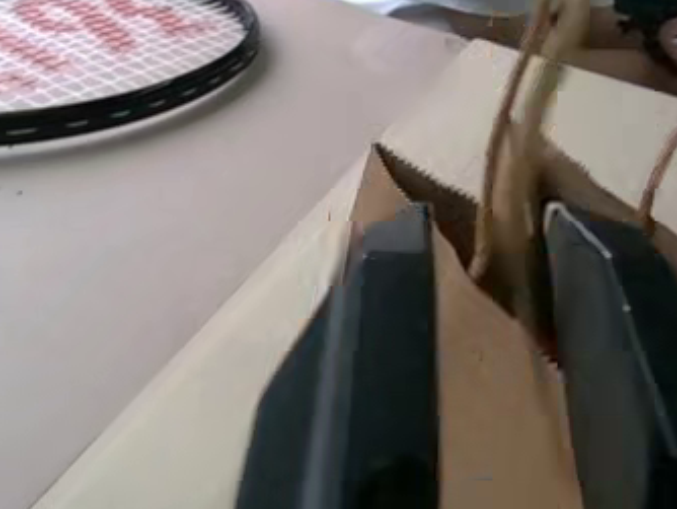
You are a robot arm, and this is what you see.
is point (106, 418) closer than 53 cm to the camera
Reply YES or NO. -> YES
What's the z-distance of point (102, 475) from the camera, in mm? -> 304 mm
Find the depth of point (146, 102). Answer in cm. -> 49.0 cm
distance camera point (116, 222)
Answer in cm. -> 42.3 cm
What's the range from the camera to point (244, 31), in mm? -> 605 mm
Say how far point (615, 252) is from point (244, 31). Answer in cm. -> 56.2 cm
